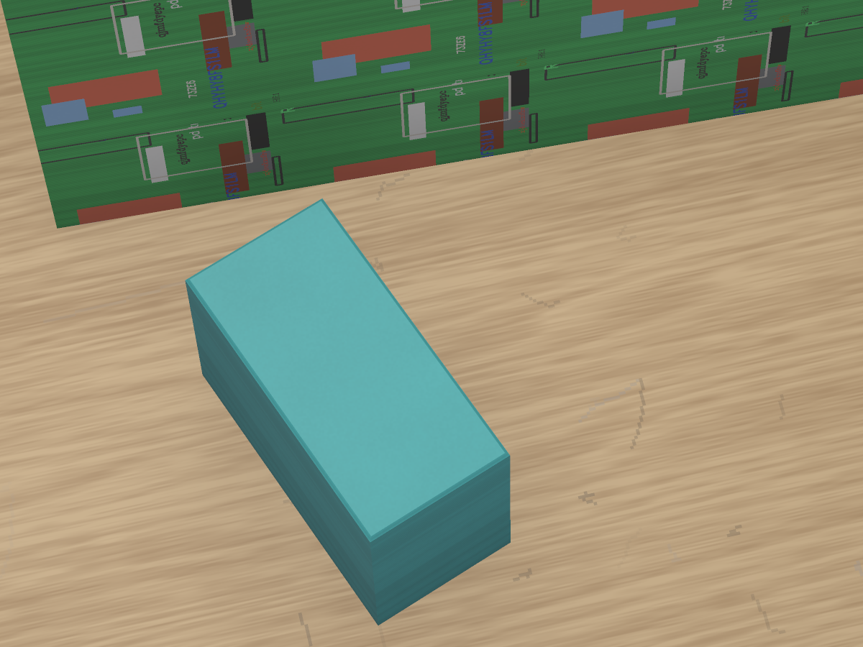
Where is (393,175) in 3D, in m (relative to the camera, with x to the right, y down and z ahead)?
(-0.009, -0.035, 0.923)

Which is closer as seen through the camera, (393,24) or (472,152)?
(393,24)

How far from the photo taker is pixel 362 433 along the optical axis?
0.84 metres

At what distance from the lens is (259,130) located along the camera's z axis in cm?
89.2

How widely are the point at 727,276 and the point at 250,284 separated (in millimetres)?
124

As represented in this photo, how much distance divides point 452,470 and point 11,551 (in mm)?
115

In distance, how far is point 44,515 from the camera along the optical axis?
88.9 cm

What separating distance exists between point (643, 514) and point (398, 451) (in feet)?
0.25

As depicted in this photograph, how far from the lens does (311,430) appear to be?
33.00 inches

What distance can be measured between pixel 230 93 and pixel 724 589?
0.521 feet

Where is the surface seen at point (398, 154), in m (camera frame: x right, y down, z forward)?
(-0.008, -0.040, 0.915)

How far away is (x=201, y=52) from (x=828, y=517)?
17.9 cm

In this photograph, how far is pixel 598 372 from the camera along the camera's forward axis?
2.956ft

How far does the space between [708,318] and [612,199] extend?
0.126ft

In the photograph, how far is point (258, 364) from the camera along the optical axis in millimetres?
845

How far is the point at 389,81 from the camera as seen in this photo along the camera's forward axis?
0.88 m

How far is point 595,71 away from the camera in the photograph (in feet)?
2.93

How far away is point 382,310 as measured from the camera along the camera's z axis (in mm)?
850

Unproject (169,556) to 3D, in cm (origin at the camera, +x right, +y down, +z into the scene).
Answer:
(-6.0, 5.3, 88.4)
